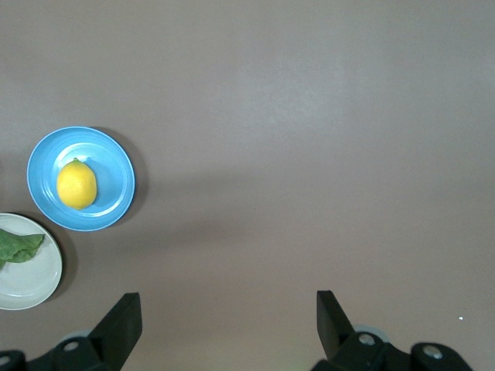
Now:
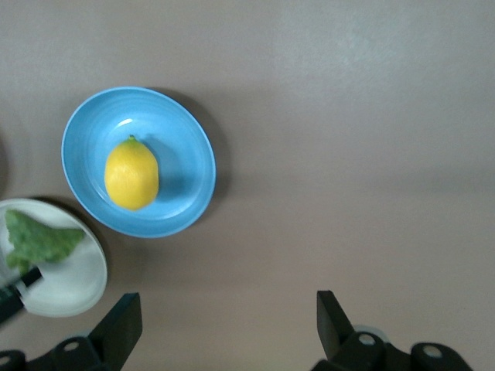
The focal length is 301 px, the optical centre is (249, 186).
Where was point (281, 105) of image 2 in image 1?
[173, 129]
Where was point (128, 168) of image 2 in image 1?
[72, 177]
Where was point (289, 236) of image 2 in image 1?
[194, 220]
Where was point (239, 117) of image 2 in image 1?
[147, 140]
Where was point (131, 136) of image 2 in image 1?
[75, 158]
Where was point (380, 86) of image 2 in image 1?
[232, 111]
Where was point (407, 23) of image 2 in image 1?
[240, 74]
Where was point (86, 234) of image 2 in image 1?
[46, 238]
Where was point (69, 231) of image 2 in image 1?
[32, 236]
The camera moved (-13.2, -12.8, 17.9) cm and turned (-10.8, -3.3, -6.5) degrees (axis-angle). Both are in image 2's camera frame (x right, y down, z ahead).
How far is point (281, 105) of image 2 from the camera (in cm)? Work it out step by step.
In image 1: (173, 129)
Lens distortion: small
Corrected for the turn = (173, 129) rotated by (10.8, 3.3, 6.5) degrees = (198, 61)
Shift in x = 198 − 281 = -83 px
Pixels from centre = 198 − 249 = -51 px
Depth = (focal length × move right − pixels from centre × move ahead) / shift = (301 × (-13.2) − (-51) × 17.9) / (-83) = (-3973.2 − (-912.9)) / (-83) = -3060.3 / (-83) = 36.9 cm
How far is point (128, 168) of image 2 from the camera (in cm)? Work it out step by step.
In image 1: (72, 177)
Lens distortion: small
Corrected for the turn = (72, 177) rotated by (10.8, 3.3, 6.5) degrees = (95, 101)
Shift in y = 101 − 168 = -67 px
Pixels from centre = 101 − 186 = -85 px
Depth = (focal length × move down − pixels from centre × move ahead) / shift = (301 × (-12.8) − (-85) × 17.9) / (-67) = (-3852.8 − (-1521.5)) / (-67) = -2331.3 / (-67) = 34.8 cm
